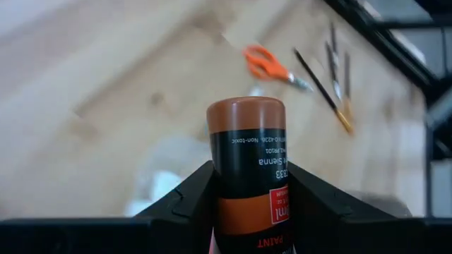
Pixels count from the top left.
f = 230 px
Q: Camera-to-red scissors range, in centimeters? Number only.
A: 35.3
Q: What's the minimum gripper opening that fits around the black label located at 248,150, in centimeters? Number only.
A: 2.7
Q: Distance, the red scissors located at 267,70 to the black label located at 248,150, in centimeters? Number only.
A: 29.5
